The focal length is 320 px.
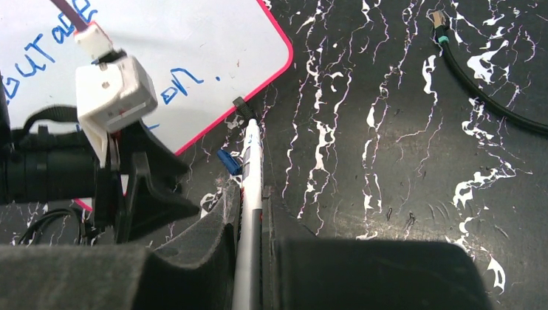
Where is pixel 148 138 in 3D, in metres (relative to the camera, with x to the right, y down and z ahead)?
(-0.124, -0.016, 0.314)

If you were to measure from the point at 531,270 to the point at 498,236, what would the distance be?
0.113ft

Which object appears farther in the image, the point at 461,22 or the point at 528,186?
the point at 461,22

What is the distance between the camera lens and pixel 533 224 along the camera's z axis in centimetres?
28.7

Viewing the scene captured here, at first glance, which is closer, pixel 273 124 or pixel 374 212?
pixel 374 212

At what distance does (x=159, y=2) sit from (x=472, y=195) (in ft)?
1.268

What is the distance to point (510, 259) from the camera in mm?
283

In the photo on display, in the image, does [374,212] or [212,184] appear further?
[212,184]

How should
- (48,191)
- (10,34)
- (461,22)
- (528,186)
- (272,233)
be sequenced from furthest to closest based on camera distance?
(461,22) → (10,34) → (528,186) → (48,191) → (272,233)

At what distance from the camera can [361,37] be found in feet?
1.385

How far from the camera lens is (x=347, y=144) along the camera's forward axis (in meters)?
0.374

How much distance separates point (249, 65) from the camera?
40.0 centimetres

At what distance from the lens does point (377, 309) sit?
3.0cm

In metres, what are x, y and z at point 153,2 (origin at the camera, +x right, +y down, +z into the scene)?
(-0.135, -0.170, 0.353)

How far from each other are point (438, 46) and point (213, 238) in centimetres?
39.5

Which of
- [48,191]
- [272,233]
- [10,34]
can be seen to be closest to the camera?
[272,233]

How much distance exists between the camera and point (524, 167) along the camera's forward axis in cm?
30.6

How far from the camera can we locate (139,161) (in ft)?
0.793

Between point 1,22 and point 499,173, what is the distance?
0.531 m

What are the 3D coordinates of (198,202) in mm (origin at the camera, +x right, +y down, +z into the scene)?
(-98, 62, 413)

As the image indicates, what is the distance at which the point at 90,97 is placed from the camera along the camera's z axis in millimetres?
205

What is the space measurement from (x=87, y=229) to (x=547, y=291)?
533 millimetres

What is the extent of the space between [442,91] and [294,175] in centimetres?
19.1
